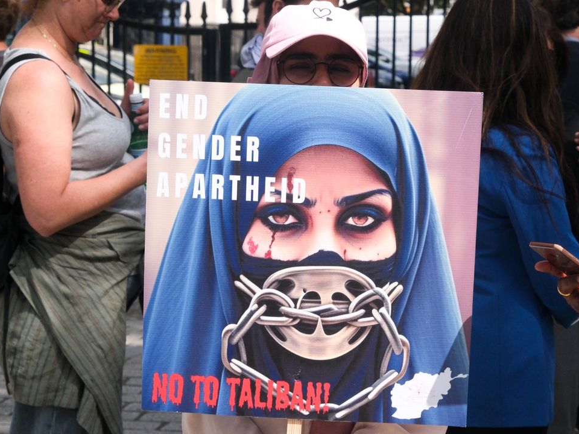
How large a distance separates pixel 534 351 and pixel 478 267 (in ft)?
0.90

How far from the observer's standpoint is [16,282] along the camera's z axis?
2.73 m

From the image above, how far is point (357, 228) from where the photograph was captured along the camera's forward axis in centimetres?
197

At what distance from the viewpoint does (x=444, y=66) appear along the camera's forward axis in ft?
8.91

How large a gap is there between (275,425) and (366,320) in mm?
405

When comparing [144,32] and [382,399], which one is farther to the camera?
[144,32]

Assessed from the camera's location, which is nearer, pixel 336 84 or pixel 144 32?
pixel 336 84

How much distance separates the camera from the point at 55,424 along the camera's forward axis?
2.74 metres

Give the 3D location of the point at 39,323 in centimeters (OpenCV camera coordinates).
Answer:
(-73, 31, 271)

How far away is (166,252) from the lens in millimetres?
2013

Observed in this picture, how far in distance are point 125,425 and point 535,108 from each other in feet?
10.1

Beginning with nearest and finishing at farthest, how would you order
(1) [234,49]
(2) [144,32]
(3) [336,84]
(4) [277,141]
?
(4) [277,141]
(3) [336,84]
(1) [234,49]
(2) [144,32]

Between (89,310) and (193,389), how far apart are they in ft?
2.64

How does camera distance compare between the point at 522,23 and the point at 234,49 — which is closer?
the point at 522,23

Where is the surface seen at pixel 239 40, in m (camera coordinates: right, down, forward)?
(-0.54, -1.93, 10.20)

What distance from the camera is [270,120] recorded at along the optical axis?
1.98 meters

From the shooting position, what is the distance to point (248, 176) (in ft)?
6.47

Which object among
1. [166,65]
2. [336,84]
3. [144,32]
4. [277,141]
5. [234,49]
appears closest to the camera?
[277,141]

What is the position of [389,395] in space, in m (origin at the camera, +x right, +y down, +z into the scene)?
(0.21, 0.38, 2.00)

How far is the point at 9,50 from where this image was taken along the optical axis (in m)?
2.73

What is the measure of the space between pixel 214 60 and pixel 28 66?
4683 mm

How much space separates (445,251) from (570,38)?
258cm

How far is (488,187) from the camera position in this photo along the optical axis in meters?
2.57
